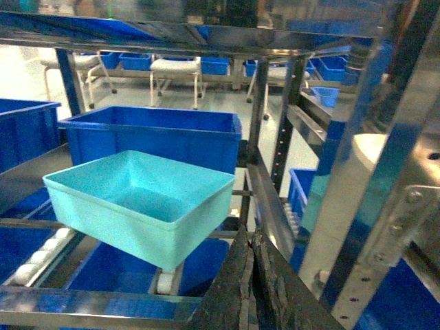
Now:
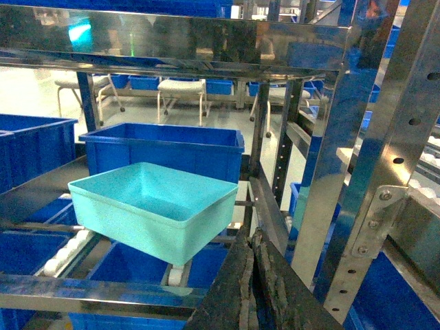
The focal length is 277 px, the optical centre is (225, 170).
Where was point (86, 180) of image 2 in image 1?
[65, 173]
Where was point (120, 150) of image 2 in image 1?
[105, 137]
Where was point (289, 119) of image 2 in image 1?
[290, 101]
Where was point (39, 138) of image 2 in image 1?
[16, 124]
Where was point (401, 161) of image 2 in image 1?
[436, 157]
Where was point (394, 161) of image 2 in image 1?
[428, 157]
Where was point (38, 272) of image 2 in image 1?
[7, 281]
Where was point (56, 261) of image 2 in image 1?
[30, 266]
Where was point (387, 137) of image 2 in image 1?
[422, 129]
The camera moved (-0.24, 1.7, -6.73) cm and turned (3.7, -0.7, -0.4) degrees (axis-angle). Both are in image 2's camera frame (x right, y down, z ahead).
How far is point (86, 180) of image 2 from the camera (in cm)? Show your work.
In image 1: (65, 173)
Lens distortion: small
With the camera's turn undone = (65, 173) rotated by (-3.7, 0.7, 0.4) degrees = (69, 190)
Shift in x = 69 − 86 = -17 px
Pixels from centre = 69 − 225 = -156 px
Depth = (focal length × move right − pixels from centre × move ahead) / shift = (277 × (-0.24) − (-156) × (-6.73)) / (-17) = (-66.48 − 1049.88) / (-17) = -1116.36 / (-17) = 65.7 cm
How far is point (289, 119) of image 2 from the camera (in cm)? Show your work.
In image 1: (290, 101)
Lens distortion: small
With the camera's turn undone = (290, 101) rotated by (-3.7, 0.7, 0.4) degrees = (293, 120)
Shift in x = 293 − 289 = 4 px, too small to triangulate
Estimated depth ≈ 100.7 cm
